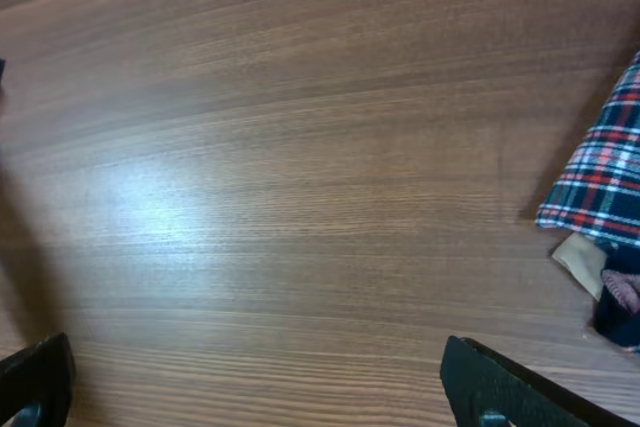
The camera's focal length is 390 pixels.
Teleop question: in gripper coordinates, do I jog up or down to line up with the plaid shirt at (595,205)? down
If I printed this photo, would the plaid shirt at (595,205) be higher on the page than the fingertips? yes
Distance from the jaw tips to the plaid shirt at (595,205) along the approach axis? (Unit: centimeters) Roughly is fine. 21
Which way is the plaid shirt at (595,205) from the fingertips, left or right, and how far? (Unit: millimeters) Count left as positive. -261
